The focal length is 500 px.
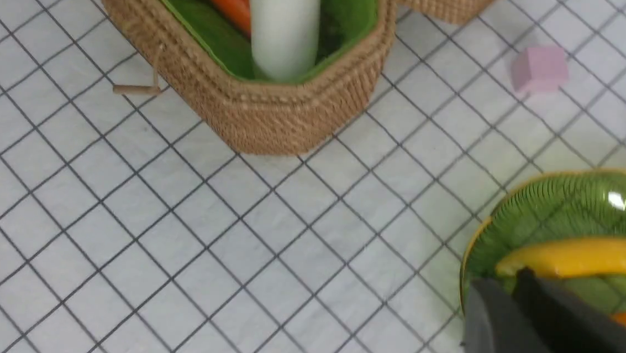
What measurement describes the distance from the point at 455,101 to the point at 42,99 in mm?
395

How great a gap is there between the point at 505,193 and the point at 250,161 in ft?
0.786

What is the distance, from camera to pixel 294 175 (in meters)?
0.466

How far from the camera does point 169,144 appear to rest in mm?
470

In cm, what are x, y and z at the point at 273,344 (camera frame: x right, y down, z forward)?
(-3.3, 14.4, 42.4)

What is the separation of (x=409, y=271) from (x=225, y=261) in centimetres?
16.4

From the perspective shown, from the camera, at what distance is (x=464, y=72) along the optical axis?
504 mm

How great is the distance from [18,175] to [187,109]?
0.533 feet

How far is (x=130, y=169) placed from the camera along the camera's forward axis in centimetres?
46.2

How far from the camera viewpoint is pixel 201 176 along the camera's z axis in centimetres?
46.3

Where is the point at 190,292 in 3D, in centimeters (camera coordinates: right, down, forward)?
(-10.7, 10.1, 43.3)

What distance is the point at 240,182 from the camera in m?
0.462

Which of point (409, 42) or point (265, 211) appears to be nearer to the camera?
point (265, 211)

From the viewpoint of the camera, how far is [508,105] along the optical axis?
496 mm

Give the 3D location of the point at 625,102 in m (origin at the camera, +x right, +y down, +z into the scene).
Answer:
(0.308, -0.073, 0.501)

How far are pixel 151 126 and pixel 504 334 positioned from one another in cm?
43.5

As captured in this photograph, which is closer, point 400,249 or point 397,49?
point 400,249

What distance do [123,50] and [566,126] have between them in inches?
17.18

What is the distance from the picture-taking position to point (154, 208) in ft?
1.484

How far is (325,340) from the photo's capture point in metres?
0.426
